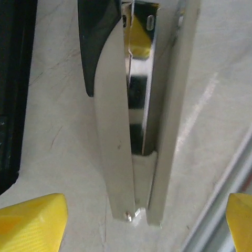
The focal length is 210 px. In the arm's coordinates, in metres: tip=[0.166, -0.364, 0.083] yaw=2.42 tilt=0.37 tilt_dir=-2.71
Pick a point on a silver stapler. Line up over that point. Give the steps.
Silver stapler: pixel (114, 131)
Spot straight below the gripper: (136, 173)
Offset right in the image ≈ -0.014 m
Offset up in the image ≈ 0.028 m
Image right, in the arm's axes = (cos(yaw), sin(yaw)) = (cos(2.42), sin(2.42)) = (-0.751, 0.661)
Image up, in the arm's axes = (-sin(yaw), cos(yaw)) = (-0.661, -0.751)
Move = offset right × image right + offset up × image up = -0.014 × (-0.751, 0.661) + 0.028 × (-0.661, -0.751) = (-0.008, -0.030) m
Target = tip + move = (0.166, -0.364) + (-0.008, -0.030) = (0.158, -0.394) m
Distance to move = √((-0.008)² + (-0.030)²) = 0.031 m
Lined up before moving (within 0.02 m)? 0.031 ≥ 0.02, so no
